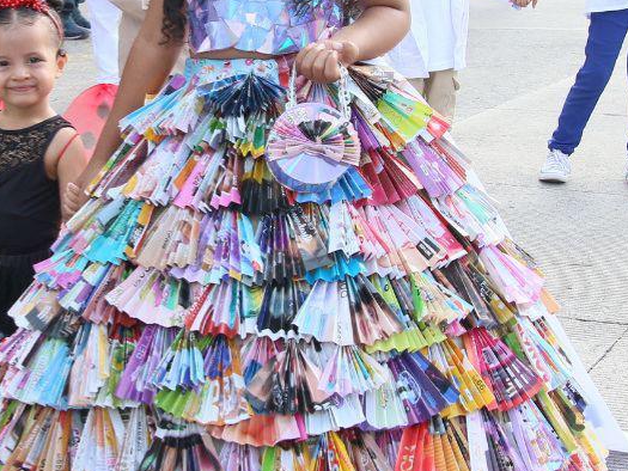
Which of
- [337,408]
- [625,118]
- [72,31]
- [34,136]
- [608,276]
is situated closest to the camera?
[337,408]

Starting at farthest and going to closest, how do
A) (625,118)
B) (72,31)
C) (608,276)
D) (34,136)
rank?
(72,31) > (625,118) > (608,276) > (34,136)

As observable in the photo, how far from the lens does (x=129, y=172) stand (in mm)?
3187

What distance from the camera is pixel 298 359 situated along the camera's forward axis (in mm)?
2940

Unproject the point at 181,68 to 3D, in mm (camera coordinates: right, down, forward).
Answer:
(-287, -360, 3455)

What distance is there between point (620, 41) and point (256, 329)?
4288 millimetres

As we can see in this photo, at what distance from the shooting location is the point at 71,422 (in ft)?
10.1

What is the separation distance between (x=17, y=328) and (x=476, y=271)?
1.02 m

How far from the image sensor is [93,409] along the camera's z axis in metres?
3.05

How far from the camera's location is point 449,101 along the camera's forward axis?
6.78 m

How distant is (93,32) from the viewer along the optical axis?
6.70 meters

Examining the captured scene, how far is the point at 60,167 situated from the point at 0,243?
23cm

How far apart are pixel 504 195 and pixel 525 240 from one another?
744 mm

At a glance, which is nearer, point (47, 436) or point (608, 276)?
point (47, 436)

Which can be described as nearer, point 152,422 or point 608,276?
point 152,422

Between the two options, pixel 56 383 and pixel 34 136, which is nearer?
pixel 56 383

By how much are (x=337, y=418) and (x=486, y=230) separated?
1.68ft

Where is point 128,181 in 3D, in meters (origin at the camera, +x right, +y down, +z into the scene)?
(-0.36, -0.11, 3.15)

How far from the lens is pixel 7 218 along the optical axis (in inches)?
144

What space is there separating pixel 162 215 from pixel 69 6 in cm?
839

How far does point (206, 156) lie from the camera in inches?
122

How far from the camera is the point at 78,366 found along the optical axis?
9.96 feet

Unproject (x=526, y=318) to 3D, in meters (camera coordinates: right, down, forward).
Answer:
(0.42, 0.16, 3.18)
